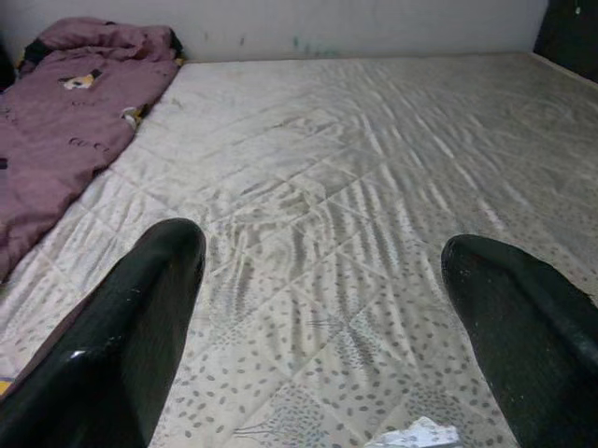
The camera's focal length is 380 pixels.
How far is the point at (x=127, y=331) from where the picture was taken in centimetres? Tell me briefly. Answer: About 6.1cm.
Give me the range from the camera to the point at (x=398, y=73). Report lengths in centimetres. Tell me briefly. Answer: I'd estimate 119.5cm.
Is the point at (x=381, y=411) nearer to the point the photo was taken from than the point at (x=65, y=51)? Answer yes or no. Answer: yes
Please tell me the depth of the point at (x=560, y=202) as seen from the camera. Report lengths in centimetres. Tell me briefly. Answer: 65.7cm.
